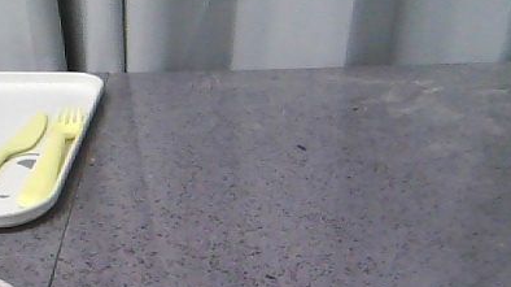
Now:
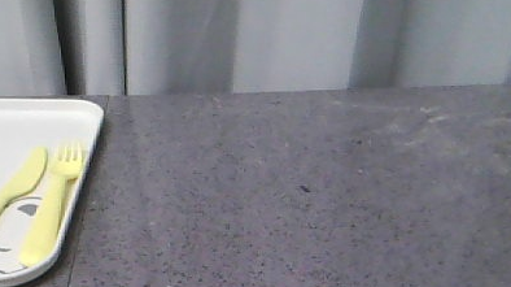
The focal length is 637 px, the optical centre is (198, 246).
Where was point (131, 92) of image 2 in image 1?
[131, 70]
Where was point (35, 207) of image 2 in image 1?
[34, 161]
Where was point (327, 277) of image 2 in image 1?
[323, 218]
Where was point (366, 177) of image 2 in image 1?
[361, 137]
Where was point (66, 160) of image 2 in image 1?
[65, 122]
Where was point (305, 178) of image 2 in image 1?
[301, 139]
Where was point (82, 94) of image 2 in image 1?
[82, 70]
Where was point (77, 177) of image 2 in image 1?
[75, 136]
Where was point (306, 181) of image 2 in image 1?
[303, 141]
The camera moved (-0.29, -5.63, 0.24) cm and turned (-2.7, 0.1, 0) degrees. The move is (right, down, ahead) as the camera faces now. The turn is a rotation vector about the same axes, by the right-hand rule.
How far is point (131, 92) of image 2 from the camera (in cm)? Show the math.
Same point in image 1: (131, 70)
Lens distortion: small
With the camera's turn undone = (131, 70) rotated by (2.7, -0.1, 0) degrees = (129, 37)
Parallax in y = 37 − 92 = -55 px
Pixels from centre = 37 − 246 = -209 px
Depth = (focal length × move down − pixels from centre × move ahead) / parallax = (637 × (-5.63) − (-209) × 0.24) / (-55) = (-3586.31 − (-50.16)) / (-55) = -3536.15 / (-55) = 64.3 cm
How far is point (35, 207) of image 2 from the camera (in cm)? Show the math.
Same point in image 1: (34, 161)
Lens distortion: small
With the camera's turn undone = (34, 161) rotated by (2.7, -0.1, 0) degrees = (32, 130)
Parallax in y = 130 − 207 = -77 px
Pixels from centre = 130 − 246 = -116 px
Depth = (focal length × move down − pixels from centre × move ahead) / parallax = (637 × (-5.63) − (-116) × 0.24) / (-77) = (-3586.31 − (-27.84)) / (-77) = -3558.47 / (-77) = 46.2 cm
